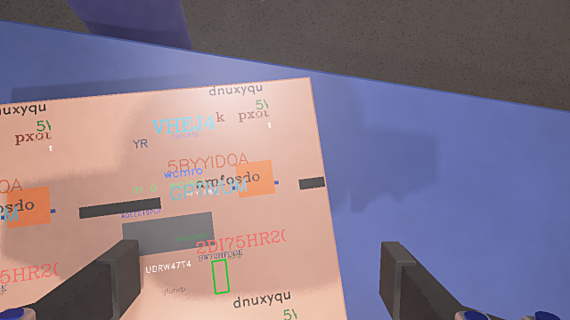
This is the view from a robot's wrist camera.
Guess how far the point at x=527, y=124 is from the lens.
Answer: 0.226 meters
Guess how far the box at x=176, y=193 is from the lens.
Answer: 0.142 meters
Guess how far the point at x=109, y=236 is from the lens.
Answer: 0.137 meters
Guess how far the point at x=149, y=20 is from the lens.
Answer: 0.310 meters
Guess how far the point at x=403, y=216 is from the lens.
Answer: 0.208 meters
